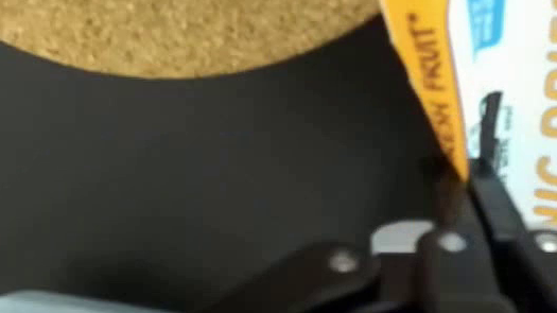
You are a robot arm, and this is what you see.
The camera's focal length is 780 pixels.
Depth comparison between the point at [25, 181] and the point at [509, 0]: which is farther?
the point at [25, 181]

Depth comparison between the point at [62, 213] and the point at [398, 287]: which is farther?
the point at [62, 213]

Depth comparison between the point at [187, 127] and the point at [512, 143]: which is farther?
the point at [187, 127]

Work out how far the point at [218, 248] is from the camera's viewpoint.
approx. 226mm

